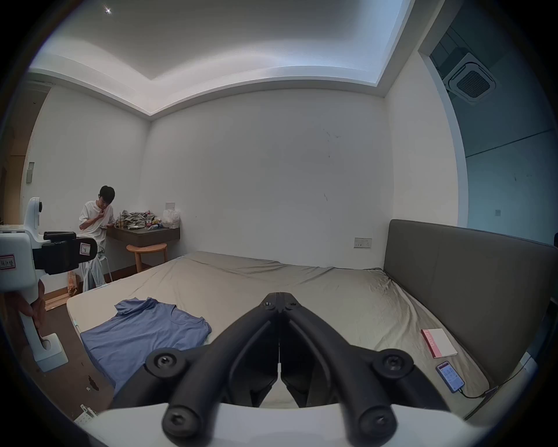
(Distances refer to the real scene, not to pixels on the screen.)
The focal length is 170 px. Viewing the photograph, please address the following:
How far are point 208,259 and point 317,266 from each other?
3.429 ft

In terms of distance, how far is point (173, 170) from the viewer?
1.743m

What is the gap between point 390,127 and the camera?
1278mm

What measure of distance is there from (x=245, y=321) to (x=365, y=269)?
165.3 centimetres

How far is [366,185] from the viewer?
1.382 metres

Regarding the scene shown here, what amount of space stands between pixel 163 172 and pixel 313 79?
6.920 ft

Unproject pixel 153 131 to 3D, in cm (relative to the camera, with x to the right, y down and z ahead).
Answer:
(-194.0, -144.1, 180.8)

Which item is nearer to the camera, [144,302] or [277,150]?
[144,302]

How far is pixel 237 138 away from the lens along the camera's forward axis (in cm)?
156.7

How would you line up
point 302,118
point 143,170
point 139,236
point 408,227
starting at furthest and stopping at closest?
1. point 143,170
2. point 302,118
3. point 139,236
4. point 408,227

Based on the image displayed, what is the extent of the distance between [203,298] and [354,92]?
229.0cm

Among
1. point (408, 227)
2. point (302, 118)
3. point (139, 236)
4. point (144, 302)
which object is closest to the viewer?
point (144, 302)

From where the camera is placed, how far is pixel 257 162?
1.546 m

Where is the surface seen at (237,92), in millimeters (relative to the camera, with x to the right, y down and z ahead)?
(-493, -1543, 1499)

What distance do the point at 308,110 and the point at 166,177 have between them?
189.0 centimetres

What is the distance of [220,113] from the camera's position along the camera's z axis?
1.588 metres

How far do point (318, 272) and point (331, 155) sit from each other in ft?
3.507

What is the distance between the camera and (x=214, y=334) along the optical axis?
550 millimetres

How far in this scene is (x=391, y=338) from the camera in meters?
0.500

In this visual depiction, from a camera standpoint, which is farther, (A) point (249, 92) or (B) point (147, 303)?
(A) point (249, 92)

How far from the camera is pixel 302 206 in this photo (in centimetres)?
150.2

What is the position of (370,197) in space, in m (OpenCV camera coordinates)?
(0.851, -0.249, 1.385)

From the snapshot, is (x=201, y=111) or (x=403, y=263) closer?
(x=403, y=263)
